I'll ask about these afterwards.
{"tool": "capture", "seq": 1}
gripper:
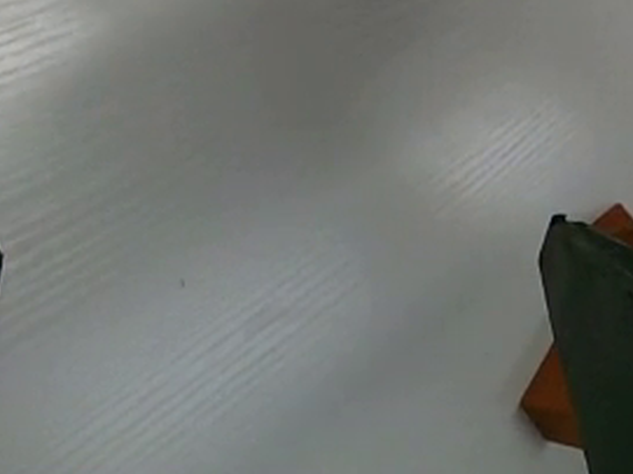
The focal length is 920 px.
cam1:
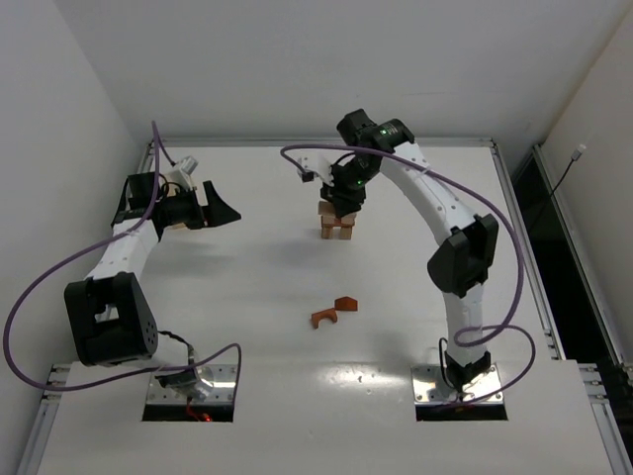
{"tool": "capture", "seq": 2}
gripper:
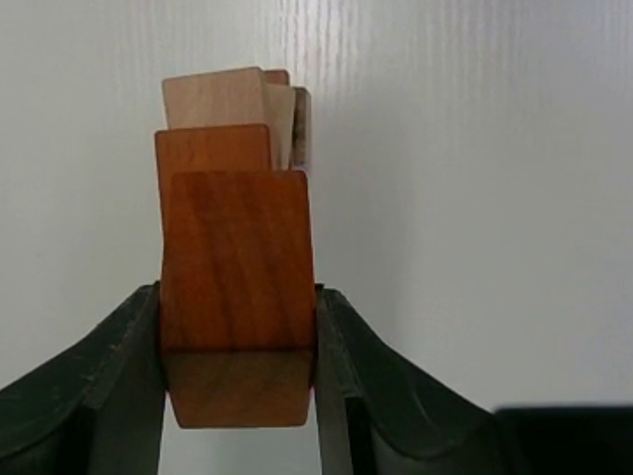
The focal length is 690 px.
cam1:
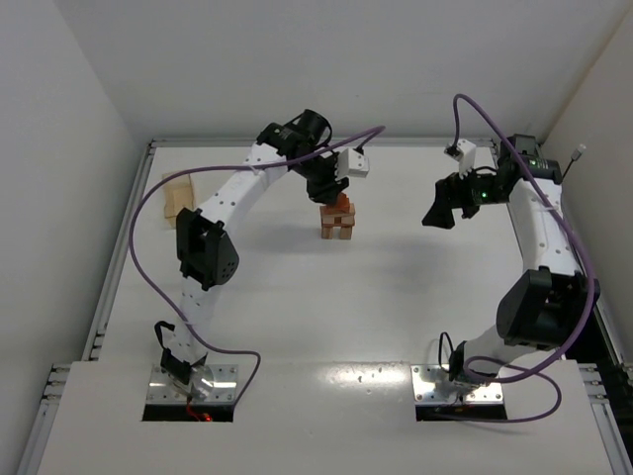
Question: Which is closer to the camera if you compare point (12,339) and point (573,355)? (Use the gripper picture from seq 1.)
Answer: It's point (573,355).

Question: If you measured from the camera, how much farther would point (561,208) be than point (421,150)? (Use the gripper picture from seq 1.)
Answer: 6.2 centimeters behind.

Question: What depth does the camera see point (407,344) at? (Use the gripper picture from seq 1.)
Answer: Maybe 39.6 centimeters.

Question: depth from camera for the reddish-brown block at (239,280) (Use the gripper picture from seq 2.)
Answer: About 13.3 centimeters.

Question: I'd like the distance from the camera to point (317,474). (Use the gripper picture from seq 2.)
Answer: It's 34.7 centimeters away.

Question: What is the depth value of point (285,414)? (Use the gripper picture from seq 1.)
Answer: Looks like 35.7 centimeters.

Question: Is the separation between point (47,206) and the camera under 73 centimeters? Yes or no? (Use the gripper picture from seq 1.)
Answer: yes

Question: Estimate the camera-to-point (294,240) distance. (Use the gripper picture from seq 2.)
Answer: Around 13.8 centimeters.

